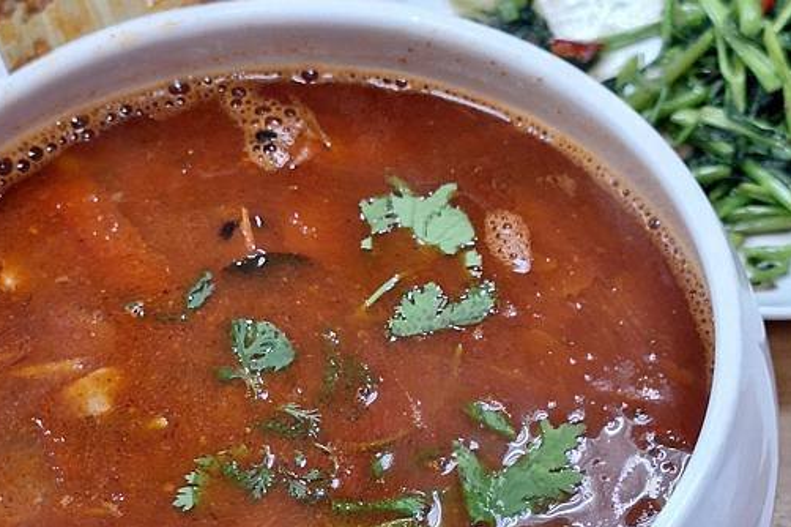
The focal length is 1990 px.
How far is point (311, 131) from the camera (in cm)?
57.4
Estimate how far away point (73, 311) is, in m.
0.549
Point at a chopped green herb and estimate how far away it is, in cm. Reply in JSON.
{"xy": [520, 477], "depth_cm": 49.7}
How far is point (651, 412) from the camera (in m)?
0.507
